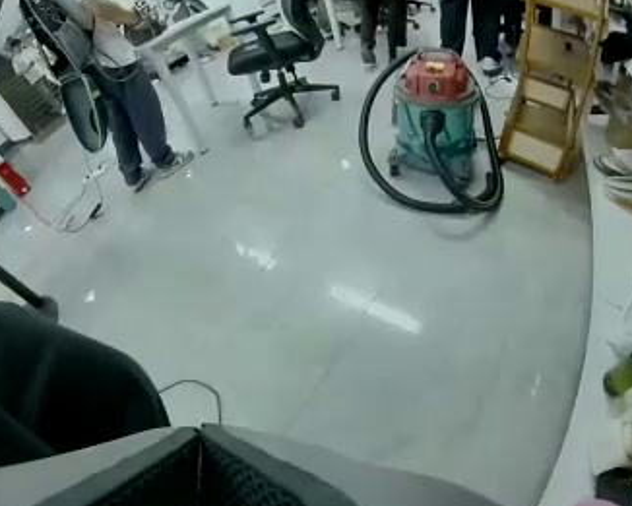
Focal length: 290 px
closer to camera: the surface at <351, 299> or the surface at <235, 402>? Pretty sure it's the surface at <235, 402>.
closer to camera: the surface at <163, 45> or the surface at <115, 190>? Pretty sure it's the surface at <163, 45>.
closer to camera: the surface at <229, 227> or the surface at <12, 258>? Pretty sure it's the surface at <229, 227>.
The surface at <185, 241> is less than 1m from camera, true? no
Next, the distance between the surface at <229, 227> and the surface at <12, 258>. It comes to 2.13m.
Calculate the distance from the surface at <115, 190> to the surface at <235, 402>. I'd say 1.87m.
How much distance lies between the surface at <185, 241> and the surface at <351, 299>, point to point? About 0.83m.
